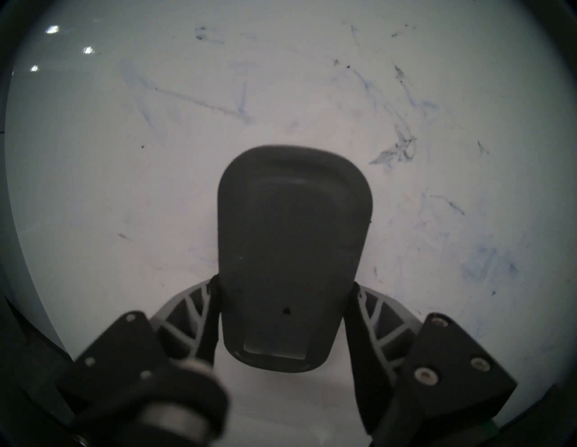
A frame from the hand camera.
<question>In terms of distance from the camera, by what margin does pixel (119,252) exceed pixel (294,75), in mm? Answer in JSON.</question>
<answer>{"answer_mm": 47}</answer>
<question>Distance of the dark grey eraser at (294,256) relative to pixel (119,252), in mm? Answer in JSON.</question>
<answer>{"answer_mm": 120}</answer>
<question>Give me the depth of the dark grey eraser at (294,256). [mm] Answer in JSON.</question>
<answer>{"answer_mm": 91}</answer>
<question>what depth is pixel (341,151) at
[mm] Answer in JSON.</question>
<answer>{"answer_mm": 94}</answer>
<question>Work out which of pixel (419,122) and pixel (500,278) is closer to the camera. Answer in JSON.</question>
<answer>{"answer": "pixel (419,122)"}</answer>
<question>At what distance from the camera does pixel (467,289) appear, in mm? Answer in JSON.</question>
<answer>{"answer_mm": 111}</answer>
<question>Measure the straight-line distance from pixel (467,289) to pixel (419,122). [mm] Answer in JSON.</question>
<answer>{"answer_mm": 97}</answer>
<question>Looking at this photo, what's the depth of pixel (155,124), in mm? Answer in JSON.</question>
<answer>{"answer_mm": 98}</answer>
